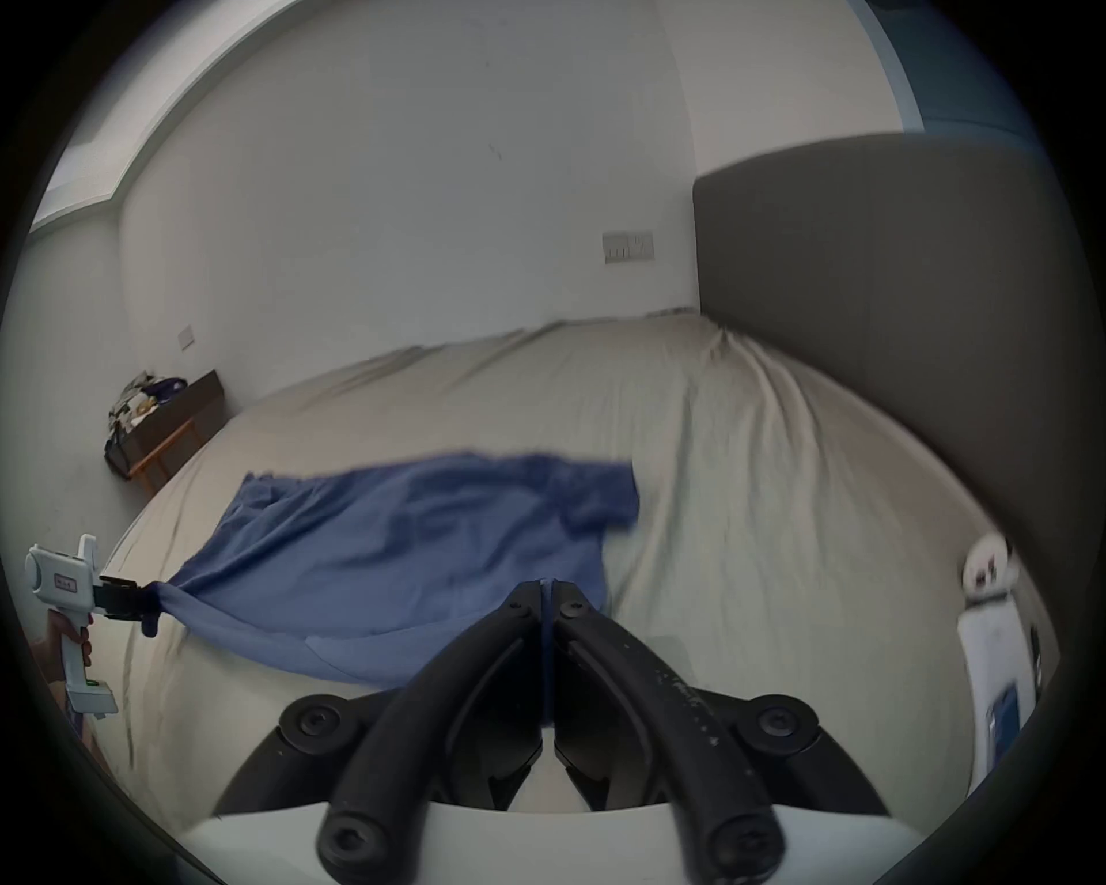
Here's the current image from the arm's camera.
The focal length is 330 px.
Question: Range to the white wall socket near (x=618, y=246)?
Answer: 97 centimetres

